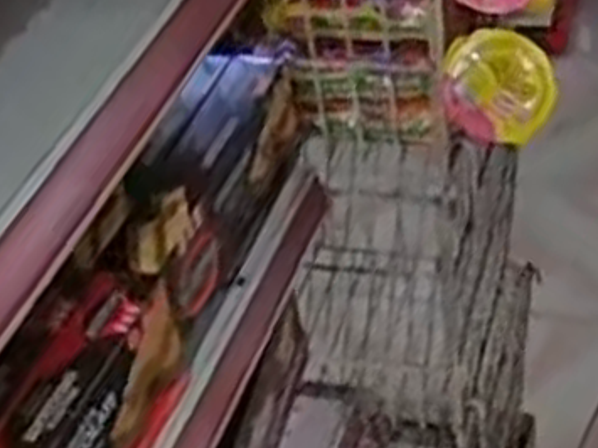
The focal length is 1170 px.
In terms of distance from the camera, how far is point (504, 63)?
760 millimetres

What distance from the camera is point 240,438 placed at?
84.4cm

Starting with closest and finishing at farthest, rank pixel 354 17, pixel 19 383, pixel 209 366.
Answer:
pixel 19 383 → pixel 209 366 → pixel 354 17

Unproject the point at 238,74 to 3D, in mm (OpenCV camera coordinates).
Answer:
(-37, -94, 754)

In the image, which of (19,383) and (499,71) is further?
(499,71)

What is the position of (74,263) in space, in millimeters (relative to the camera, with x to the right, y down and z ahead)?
(-117, 21, 644)

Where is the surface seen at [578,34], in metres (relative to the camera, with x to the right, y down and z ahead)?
(0.499, -0.339, 2.053)

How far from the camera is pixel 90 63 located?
1.793 ft

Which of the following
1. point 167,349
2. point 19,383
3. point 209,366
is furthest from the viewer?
point 209,366

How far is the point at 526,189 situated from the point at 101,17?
3.660ft

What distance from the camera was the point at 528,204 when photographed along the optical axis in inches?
64.72

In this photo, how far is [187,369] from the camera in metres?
0.683

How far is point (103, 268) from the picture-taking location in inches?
25.22

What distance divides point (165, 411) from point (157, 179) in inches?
5.29

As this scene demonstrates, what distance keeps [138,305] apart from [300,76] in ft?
0.894

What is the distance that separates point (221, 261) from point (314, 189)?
0.360 ft

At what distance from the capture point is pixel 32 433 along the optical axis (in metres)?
0.552

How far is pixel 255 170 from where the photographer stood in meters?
0.746

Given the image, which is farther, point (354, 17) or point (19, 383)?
point (354, 17)

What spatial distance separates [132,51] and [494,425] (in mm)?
878

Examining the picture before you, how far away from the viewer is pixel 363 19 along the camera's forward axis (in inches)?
31.76

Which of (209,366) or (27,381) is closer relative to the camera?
(27,381)

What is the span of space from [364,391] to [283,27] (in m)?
0.652
